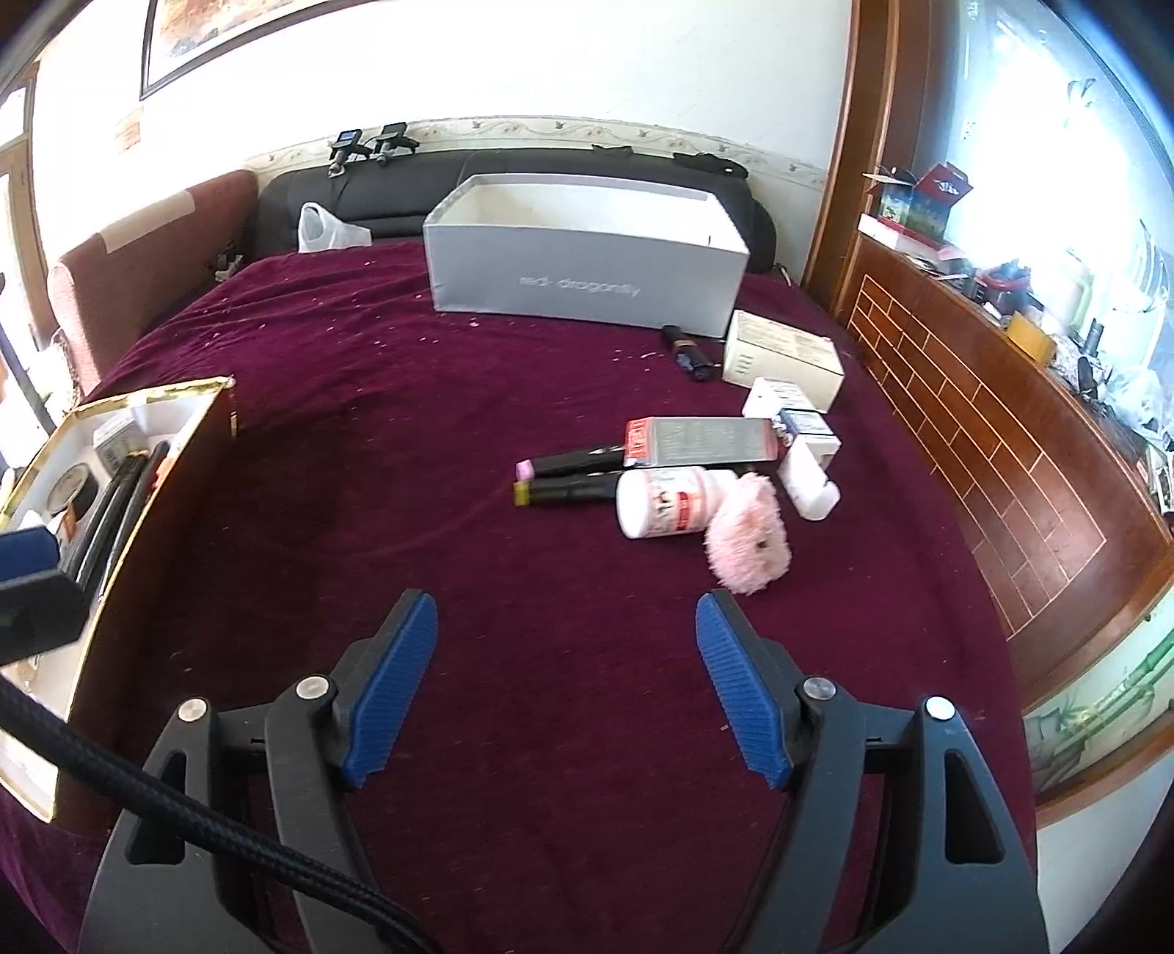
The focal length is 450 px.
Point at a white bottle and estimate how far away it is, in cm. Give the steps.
Pixel: (668, 503)
Edge pixels: (675, 467), (679, 534)
Apparent span = √((679 - 675)² + (534 - 467)²) = 67 px
True span ≈ 3.4 cm
Depth = focal length × true span / apparent span = 450 × 3.4 / 67 = 22.8 cm
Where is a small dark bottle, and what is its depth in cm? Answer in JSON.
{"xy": [686, 352], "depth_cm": 36.1}
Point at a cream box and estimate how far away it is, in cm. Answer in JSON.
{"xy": [785, 356], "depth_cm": 32.8}
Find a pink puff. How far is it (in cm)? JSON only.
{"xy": [748, 543], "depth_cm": 20.0}
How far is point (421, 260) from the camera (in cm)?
52.5
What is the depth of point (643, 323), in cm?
40.6
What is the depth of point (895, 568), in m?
0.229
